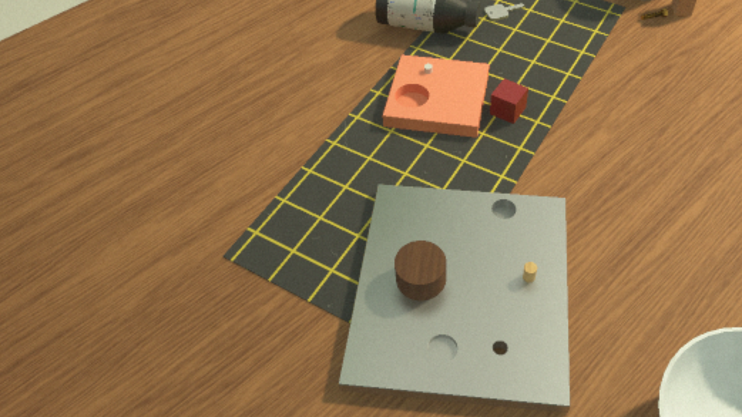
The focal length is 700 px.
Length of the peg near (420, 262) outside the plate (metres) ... 0.027
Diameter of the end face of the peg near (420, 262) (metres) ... 0.044
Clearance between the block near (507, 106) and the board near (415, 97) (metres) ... 0.009
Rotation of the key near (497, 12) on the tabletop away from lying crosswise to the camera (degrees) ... 18
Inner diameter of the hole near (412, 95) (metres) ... 0.038
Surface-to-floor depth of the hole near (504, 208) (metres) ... 0.011
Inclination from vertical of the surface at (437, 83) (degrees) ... 90
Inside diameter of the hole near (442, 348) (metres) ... 0.025
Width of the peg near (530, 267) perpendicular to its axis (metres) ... 0.011
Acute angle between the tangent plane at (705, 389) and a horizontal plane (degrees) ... 40
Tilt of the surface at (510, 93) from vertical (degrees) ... 89
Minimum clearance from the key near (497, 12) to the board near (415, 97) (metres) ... 0.099
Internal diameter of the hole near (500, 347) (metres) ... 0.013
